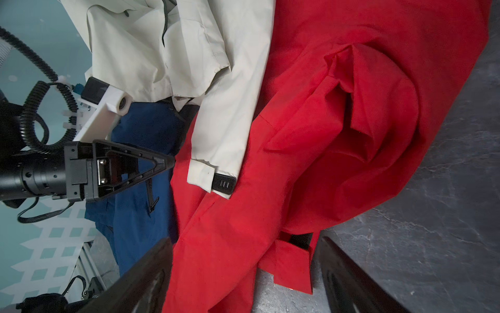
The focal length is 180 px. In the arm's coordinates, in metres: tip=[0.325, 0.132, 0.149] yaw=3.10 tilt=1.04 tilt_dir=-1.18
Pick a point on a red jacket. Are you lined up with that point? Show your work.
Red jacket: pixel (370, 64)
Where the gripper would land if it went straight down: (310, 246)
Error right in the image ≈ 0.083 m
Error up in the image ≈ 0.121 m
Image right, in the arm's axes = (cos(yaw), sin(yaw)) = (cos(3.10), sin(3.10)) = (-0.999, 0.042)
Image up, in the arm's axes = (-sin(yaw), cos(yaw)) = (-0.042, -0.999)
Move = error right · image right + error up · image up = 0.083 · (-0.999, 0.042) + 0.121 · (-0.042, -0.999) = (-0.088, -0.117) m
Target = tip + move = (0.325, 0.132) + (-0.088, -0.117) = (0.237, 0.015) m
Distance to move = √((-0.088)² + (-0.117)²) = 0.146 m
Lined up (within 0.02 m)? 0.146 ≥ 0.02, so no
